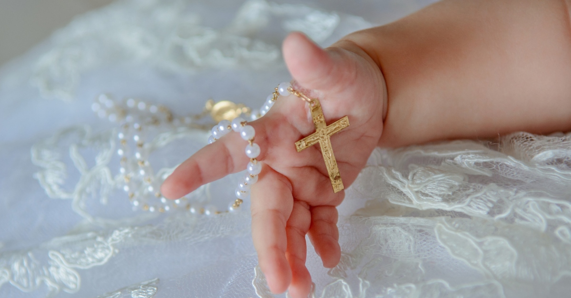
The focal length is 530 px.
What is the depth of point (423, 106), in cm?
22.2
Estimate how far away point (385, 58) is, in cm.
21.9
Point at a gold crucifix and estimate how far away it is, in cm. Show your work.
Location: (324, 139)
Endpoints: (302, 94), (338, 191)
Span in pixels = √((338 - 302)² + (191 - 94)²) = 103 px
Real span ≈ 3.6 cm
Depth = focal length · real span / span in pixels = 530 · 3.6 / 103 = 18.5 cm
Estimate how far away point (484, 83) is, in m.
0.22
